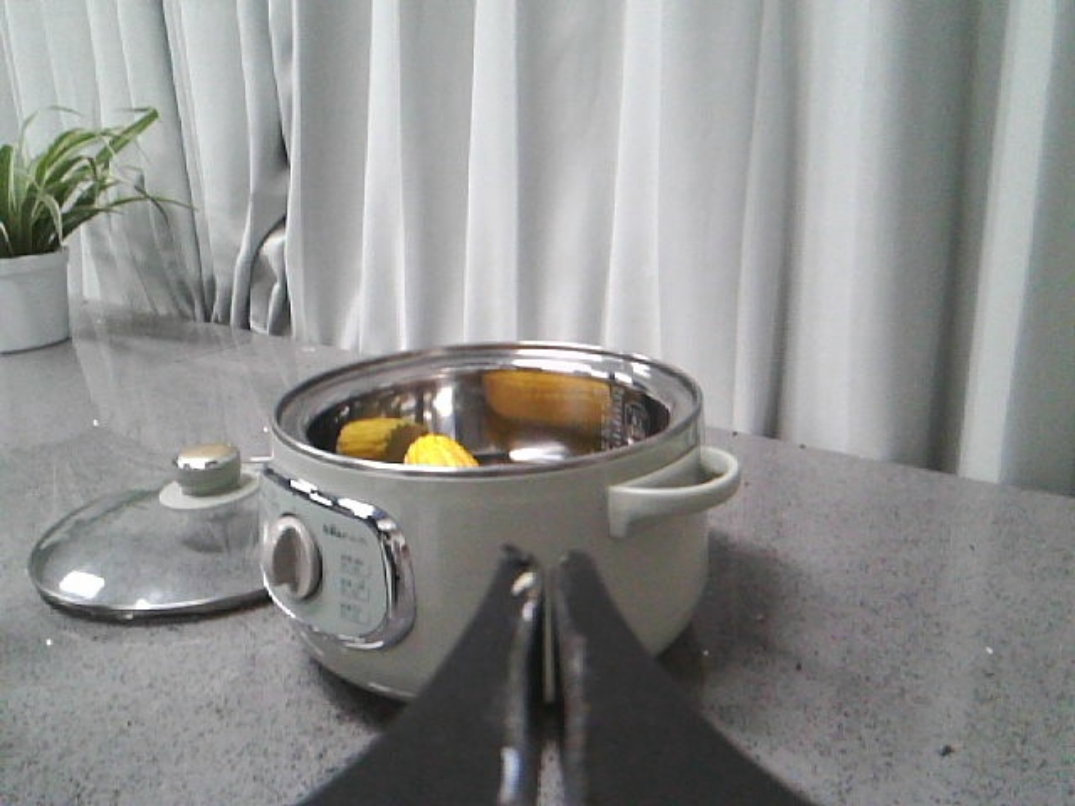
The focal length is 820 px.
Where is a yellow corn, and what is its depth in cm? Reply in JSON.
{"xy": [422, 447], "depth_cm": 49.8}
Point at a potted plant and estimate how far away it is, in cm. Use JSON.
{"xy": [42, 220], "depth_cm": 118.5}
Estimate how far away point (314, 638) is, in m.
0.398
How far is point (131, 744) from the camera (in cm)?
38.5
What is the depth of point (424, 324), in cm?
101.3
